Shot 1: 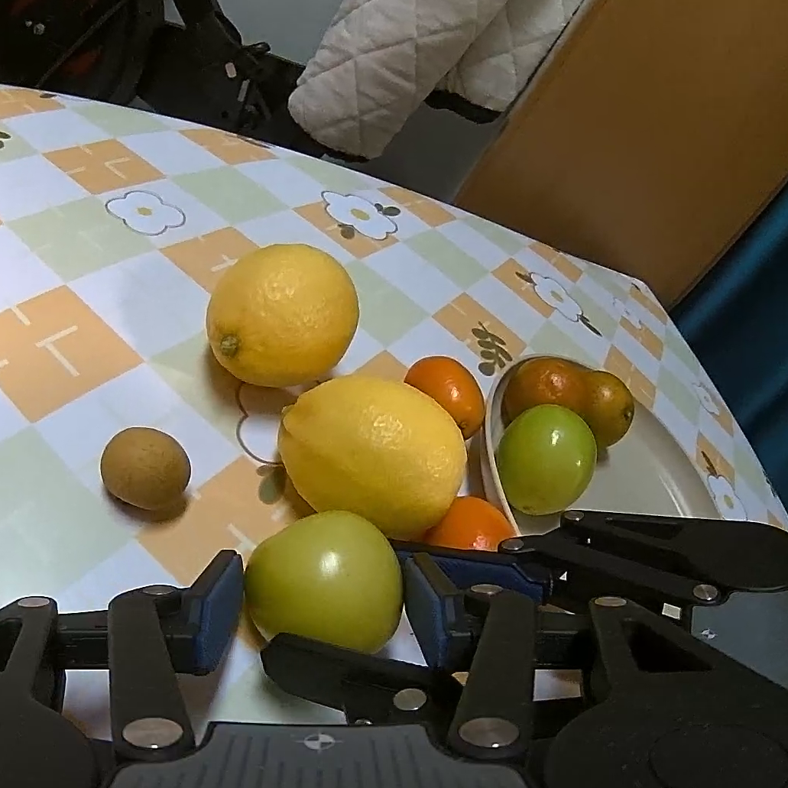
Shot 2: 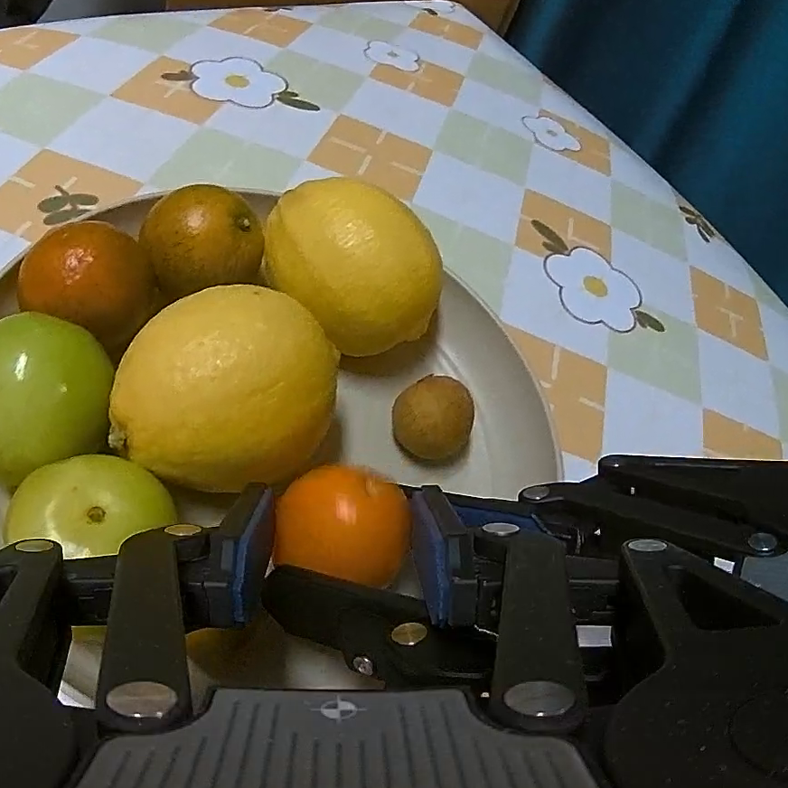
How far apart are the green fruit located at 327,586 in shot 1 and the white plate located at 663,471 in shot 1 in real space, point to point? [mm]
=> 278 mm
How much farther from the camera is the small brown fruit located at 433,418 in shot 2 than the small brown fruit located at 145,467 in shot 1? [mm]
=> 42 mm
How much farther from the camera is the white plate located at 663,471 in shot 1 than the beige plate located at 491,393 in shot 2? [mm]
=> 77 mm
